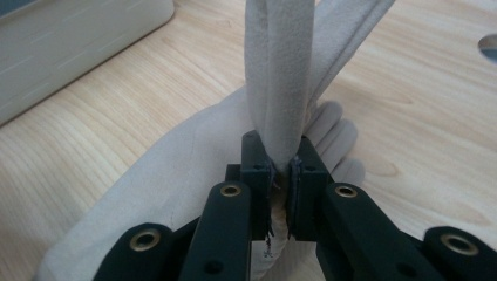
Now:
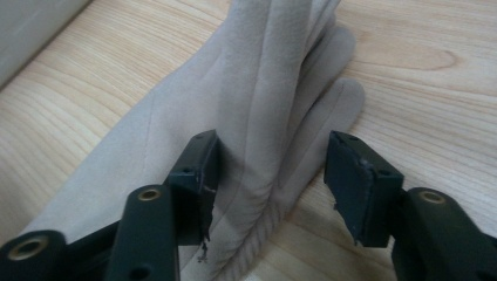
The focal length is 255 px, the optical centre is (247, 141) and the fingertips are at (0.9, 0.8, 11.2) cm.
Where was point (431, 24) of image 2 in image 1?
[385, 140]
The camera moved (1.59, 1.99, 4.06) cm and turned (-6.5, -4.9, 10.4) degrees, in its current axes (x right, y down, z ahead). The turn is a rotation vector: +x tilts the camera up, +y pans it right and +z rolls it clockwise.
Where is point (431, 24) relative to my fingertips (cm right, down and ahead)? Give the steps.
Same point in image 1: (385, 140)
Lens distortion: small
With the camera's turn undone = (385, 140) rotated by (6.5, 4.9, -10.4) degrees = (411, 82)
Disparity in y = 82 - 24 = 58 px
Pixels from centre = 82 - 141 = -59 px
Depth = (focal length * move down - pixels from centre * move ahead) / disparity = (255 * 1.99 - (-59) * 4.06) / 58 = (507.45 - (-239.54)) / 58 = 746.99 / 58 = 12.9 cm
Right of the camera = (x - centre x) * depth / focal length = (431 - 247) * 12.9 / 255 = 9.3 cm
Down from the camera = (y - centre y) * depth / focal length = (24 - 141) * 12.9 / 255 = -5.9 cm
Offset = (right, down, depth) - fingertips = (9.3, -5.9, 12.9) - (0.9, 0.8, 11.2) = (8.4, -6.7, 1.7) cm
Between the fingers? no
